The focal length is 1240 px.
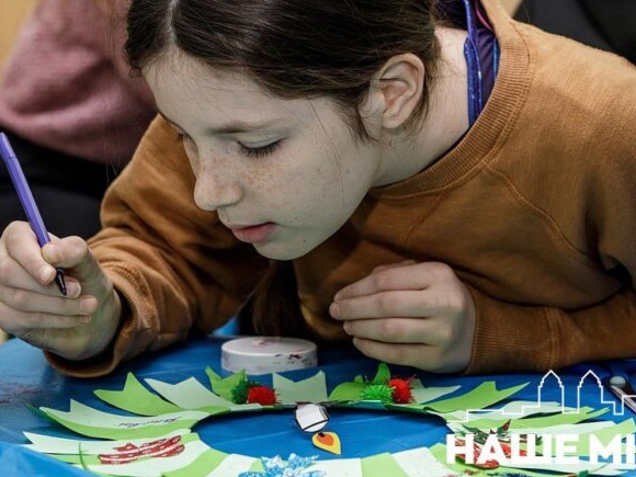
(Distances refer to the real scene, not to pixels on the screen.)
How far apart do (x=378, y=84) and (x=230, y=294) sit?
1.10ft

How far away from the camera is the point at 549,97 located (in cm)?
103

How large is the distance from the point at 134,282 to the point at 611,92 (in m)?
0.44

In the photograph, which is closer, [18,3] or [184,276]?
[184,276]

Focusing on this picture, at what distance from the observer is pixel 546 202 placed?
1.05 meters

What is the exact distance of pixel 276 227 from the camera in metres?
0.97

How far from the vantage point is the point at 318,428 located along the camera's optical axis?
874mm

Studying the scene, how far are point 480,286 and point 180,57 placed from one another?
36 cm

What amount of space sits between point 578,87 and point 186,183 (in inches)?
14.5

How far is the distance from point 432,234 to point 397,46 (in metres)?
0.19

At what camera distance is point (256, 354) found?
3.48ft

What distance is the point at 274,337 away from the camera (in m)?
1.17

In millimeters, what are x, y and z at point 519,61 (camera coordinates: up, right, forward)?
(148, 169, 1048)

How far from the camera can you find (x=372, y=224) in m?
1.11

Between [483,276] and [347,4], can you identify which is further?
[483,276]

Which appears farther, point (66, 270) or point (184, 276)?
point (184, 276)

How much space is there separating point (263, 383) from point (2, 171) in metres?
1.27

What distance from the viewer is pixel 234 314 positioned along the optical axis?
124 centimetres

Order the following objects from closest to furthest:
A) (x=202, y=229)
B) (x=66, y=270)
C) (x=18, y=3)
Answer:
(x=66, y=270)
(x=202, y=229)
(x=18, y=3)

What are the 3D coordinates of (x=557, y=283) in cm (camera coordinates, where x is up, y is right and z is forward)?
(-4, 21, 111)

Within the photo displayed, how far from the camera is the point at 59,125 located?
2.08 metres

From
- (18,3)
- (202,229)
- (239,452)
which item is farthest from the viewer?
(18,3)

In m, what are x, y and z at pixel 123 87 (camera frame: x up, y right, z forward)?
(0.25, -0.32, 2.03)
